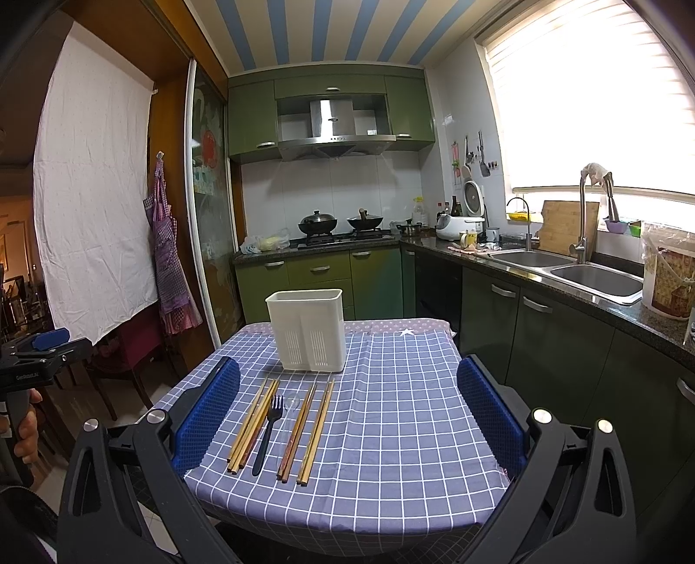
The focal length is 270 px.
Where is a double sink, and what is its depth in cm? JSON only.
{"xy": [574, 269], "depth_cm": 76.5}
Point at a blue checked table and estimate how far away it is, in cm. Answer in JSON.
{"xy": [400, 434], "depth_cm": 34.0}
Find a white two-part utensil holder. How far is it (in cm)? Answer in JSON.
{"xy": [306, 331], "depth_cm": 50.3}
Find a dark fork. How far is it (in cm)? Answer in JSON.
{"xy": [267, 430], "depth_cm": 36.2}
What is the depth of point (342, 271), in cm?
201.7
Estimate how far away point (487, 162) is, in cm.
152.2
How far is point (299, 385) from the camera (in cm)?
48.6
